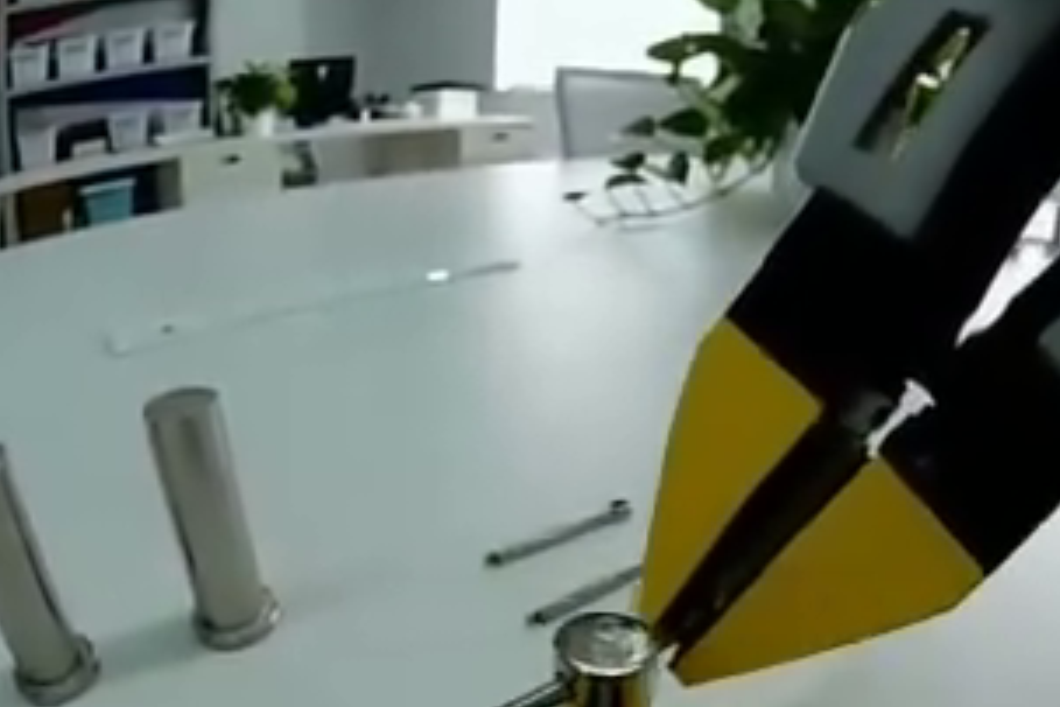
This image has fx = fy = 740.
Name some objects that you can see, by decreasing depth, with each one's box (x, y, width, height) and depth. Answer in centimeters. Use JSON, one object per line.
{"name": "white storage bin", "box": [108, 112, 39, 42], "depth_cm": 371.0}
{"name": "white storage bin", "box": [154, 21, 42, 42], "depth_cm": 365.6}
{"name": "white storage bin", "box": [56, 35, 42, 45], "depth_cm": 329.1}
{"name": "white storage bin", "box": [10, 42, 42, 49], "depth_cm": 314.1}
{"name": "green potted plant", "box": [220, 63, 74, 73], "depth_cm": 265.8}

